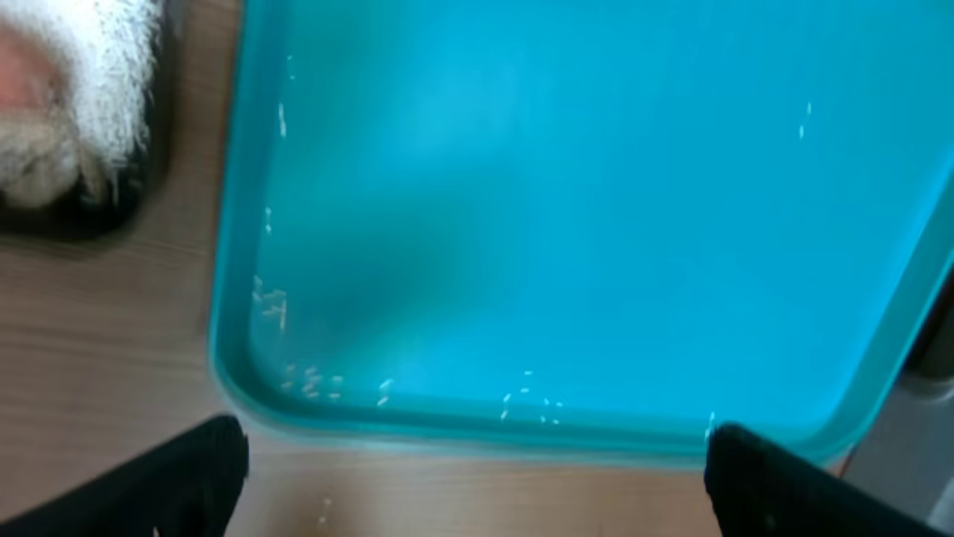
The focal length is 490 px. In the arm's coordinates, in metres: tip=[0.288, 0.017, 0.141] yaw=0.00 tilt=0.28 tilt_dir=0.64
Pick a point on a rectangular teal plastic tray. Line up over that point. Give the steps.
Rectangular teal plastic tray: at (588, 230)
Where the gripper would land: (407, 254)
Gap right in the picture ≈ 0.093 m
Gap up in the picture ≈ 0.008 m
Picture right, in the arm's axes = (cos(yaw), sin(yaw)) = (cos(0.00), sin(0.00)) = (1.000, 0.000)
Picture up, in the arm's axes = (-sin(yaw), cos(yaw)) = (0.000, 1.000)
Move = gap right × picture right + gap up × picture up = 0.093 × (1.000, 0.000) + 0.008 × (0.000, 1.000) = (0.093, 0.008) m
Target = tip + move = (0.288, 0.017) + (0.093, 0.008) = (0.381, 0.025) m
Distance to move = √(0.093² + 0.008²) = 0.093 m
Lined up before moving (within 0.02 m)? 0.093 ≥ 0.02, so no
